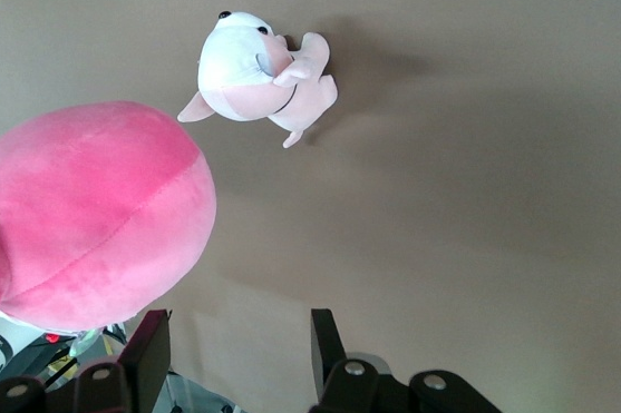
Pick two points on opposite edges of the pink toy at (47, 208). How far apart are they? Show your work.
Physical size ≈ 12.1 cm
Edges: (30, 120), (71, 331)
Size in the image = sqrt((71 - 30)^2 + (331 - 120)^2) = 215 px
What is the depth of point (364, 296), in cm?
65.3
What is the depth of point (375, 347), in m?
0.68
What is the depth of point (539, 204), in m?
0.48
